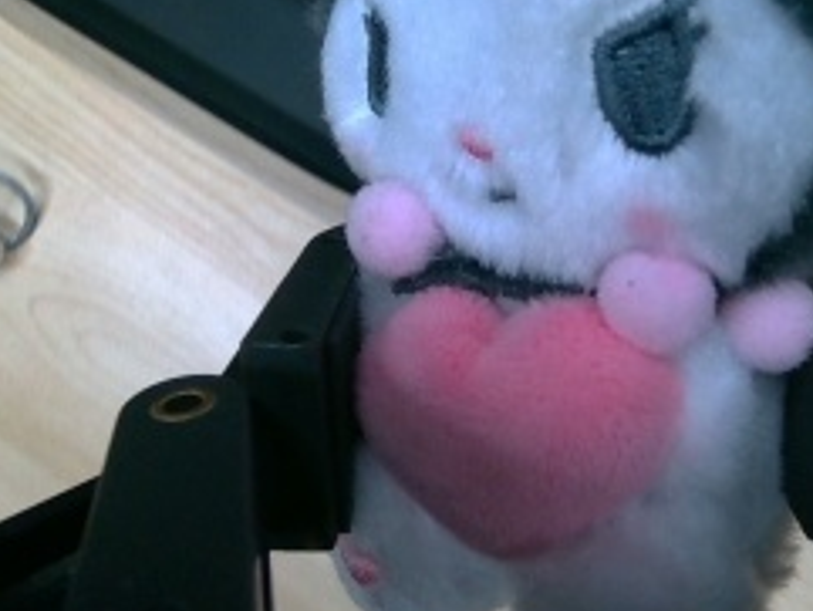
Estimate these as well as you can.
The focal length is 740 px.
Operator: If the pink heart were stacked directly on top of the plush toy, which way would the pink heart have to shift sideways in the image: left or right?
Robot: Right
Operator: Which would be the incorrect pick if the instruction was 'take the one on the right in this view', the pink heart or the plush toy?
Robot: The pink heart
